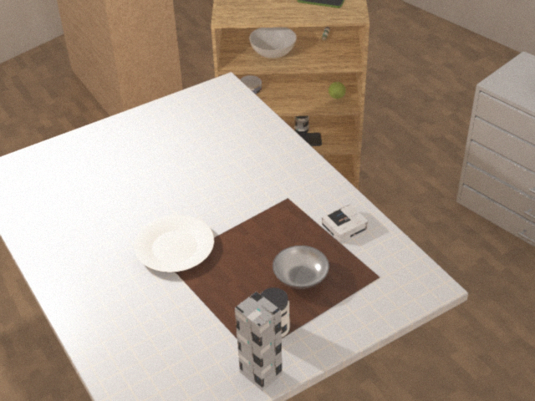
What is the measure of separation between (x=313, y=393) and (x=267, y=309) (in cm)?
125.4

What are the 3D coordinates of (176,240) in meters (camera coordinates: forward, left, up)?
(2.080, 0.223, -0.098)

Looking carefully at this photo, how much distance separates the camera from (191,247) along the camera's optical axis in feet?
6.76

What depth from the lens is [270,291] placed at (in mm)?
1817

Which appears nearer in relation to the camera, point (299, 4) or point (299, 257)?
point (299, 257)

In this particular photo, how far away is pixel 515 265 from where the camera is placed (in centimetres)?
321.3

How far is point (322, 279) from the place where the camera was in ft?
6.34

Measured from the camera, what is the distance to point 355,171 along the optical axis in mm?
3256

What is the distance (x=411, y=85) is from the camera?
408.7 cm

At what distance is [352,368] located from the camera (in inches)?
113.45

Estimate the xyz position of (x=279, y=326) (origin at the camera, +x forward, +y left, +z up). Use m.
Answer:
(1.673, -0.024, -0.249)

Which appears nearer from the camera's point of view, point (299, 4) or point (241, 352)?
point (241, 352)

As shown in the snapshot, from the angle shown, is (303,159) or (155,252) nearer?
(155,252)

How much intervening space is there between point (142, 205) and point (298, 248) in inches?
17.44

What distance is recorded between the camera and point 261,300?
1.66 meters

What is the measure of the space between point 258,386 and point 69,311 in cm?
48.3

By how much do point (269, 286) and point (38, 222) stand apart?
2.060ft

